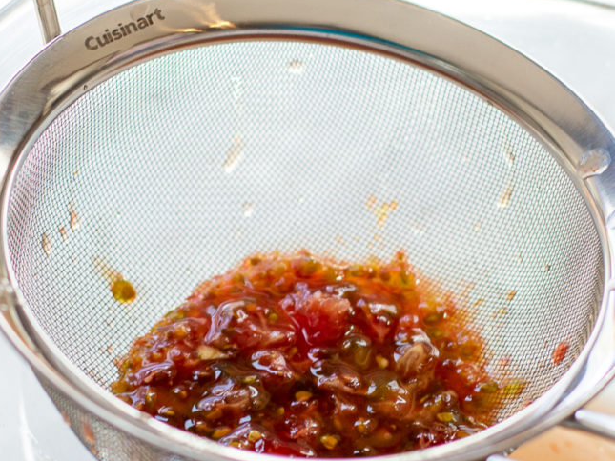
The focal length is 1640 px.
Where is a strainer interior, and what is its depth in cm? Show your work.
Pixel: (292, 191)
Edge pixels: (4, 221), (595, 226)
Size in the image = sqrt((595 - 4)^2 + (226 - 221)^2) = 591 px
Real size: about 14.2 cm
Distance = focal length * real size / size in the image = 1640 * 14.2 / 591 = 39.4 cm
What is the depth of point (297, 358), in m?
0.372
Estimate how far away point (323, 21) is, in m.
0.384
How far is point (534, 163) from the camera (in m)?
0.386
